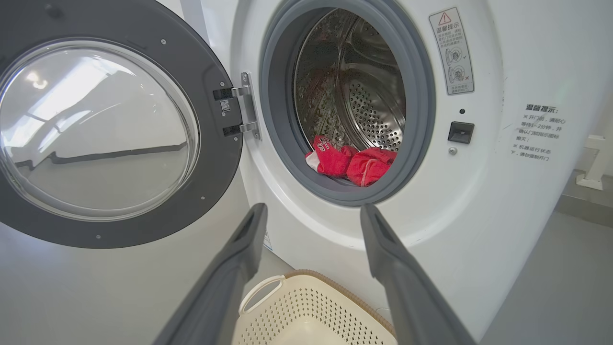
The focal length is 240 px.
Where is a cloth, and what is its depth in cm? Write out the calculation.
Position in the image: (328, 161)
Opposite edges: (323, 174), (335, 144)
Size in the image = √((335 − 323)² + (174 − 144)²) = 32 px
True size ≈ 6.7 cm
Depth = focal length × true size ÷ size in the image = 240 × 6.7 ÷ 32 = 50.2 cm
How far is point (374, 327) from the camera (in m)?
0.40
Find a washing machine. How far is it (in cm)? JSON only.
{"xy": [166, 111], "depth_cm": 40.2}
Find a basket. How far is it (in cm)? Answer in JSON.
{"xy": [309, 313], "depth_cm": 50.8}
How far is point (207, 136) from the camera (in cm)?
45.8
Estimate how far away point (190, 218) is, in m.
0.50
